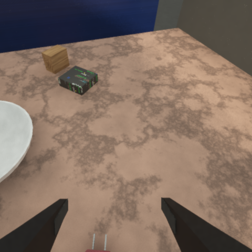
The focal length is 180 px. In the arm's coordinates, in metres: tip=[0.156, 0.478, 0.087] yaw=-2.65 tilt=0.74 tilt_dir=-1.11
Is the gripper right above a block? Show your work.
Block: at (55, 59)
Going straight down, the gripper lands at: (112, 225)
Offset right in the image ≈ -0.125 m
Offset up in the image ≈ 0.320 m
Image right, in the arm's axes = (cos(yaw), sin(yaw)) = (cos(-2.65), sin(-2.65)) = (-0.882, -0.472)
Image up, in the arm's axes = (-sin(yaw), cos(yaw)) = (0.472, -0.882)
Move = offset right * image right + offset up * image up = -0.125 * (-0.882, -0.472) + 0.320 * (0.472, -0.882) = (0.261, -0.223) m
New position = tip + move = (0.156, 0.478) + (0.261, -0.223) = (0.417, 0.255) m
Distance to move = sqrt(0.261^2 + (-0.223)^2) = 0.343 m
Lined up (within 0.02 m)? 0.343 >= 0.02, so no
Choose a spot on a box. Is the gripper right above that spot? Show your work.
Box: at (78, 79)
Going straight down, the gripper lands at: (112, 225)
Offset right in the image ≈ -0.069 m
Offset up in the image ≈ 0.258 m
Image right, in the arm's axes = (cos(yaw), sin(yaw)) = (cos(-2.65), sin(-2.65)) = (-0.882, -0.472)
Image up, in the arm's axes = (-sin(yaw), cos(yaw)) = (0.472, -0.882)
Move = offset right * image right + offset up * image up = -0.069 * (-0.882, -0.472) + 0.258 * (0.472, -0.882) = (0.183, -0.195) m
New position = tip + move = (0.156, 0.478) + (0.183, -0.195) = (0.339, 0.283) m
Distance to move = sqrt(0.183^2 + (-0.195)^2) = 0.267 m
Lined up (within 0.02 m)? 0.267 >= 0.02, so no
